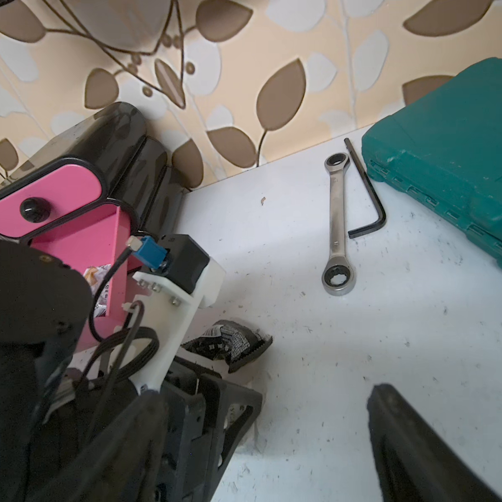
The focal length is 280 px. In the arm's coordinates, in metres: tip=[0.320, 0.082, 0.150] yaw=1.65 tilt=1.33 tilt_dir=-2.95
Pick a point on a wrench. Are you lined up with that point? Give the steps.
Wrench: at (340, 274)
Going straight down, the gripper lands at: (354, 494)
Gap right in the image ≈ 0.026 m (as if seen from straight overhead; perspective puts the point's pixel left of the landing spot)
Gap up in the image ≈ 0.167 m
Image right, in the arm's axes = (cos(yaw), sin(yaw)) = (cos(1.65), sin(1.65)) = (-0.079, 0.997)
Image up, in the arm's axes = (-sin(yaw), cos(yaw)) = (-0.997, -0.079)
Move = gap right × image right + gap up × image up = 0.026 × (-0.079, 0.997) + 0.167 × (-0.997, -0.079) = (-0.169, 0.013) m
Target = tip + move = (0.320, 0.082) + (-0.169, 0.013) = (0.151, 0.095) m
Distance to move = √((-0.169)² + 0.013²) = 0.169 m
Lined up (within 0.02 m)? 0.169 ≥ 0.02, so no
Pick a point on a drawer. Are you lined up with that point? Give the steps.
Drawer: at (69, 187)
Going straight down, the gripper lands at: (354, 494)
Gap right in the image ≈ -0.282 m
Gap up in the image ≈ 0.296 m
Image right, in the arm's axes = (cos(yaw), sin(yaw)) = (cos(1.65), sin(1.65)) = (-0.079, 0.997)
Image up, in the arm's axes = (-sin(yaw), cos(yaw)) = (-0.997, -0.079)
Move = gap right × image right + gap up × image up = -0.282 × (-0.079, 0.997) + 0.296 × (-0.997, -0.079) = (-0.273, -0.305) m
Target = tip + move = (0.320, 0.082) + (-0.273, -0.305) = (0.047, -0.223) m
Distance to move = √((-0.273)² + (-0.305)²) = 0.409 m
Lined up (within 0.02 m)? 0.409 ≥ 0.02, so no
